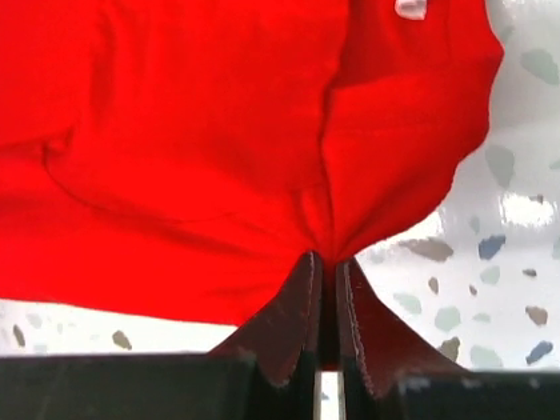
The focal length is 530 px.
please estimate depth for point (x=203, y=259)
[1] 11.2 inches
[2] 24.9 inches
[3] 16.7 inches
1
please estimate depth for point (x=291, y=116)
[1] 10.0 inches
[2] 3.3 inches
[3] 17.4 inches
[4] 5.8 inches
1
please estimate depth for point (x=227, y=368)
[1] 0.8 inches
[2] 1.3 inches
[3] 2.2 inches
2
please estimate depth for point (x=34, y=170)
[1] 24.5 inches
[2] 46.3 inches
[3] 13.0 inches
3
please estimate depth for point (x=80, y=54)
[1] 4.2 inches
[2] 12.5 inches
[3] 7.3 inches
2
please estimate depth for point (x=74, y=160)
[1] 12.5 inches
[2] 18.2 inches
1
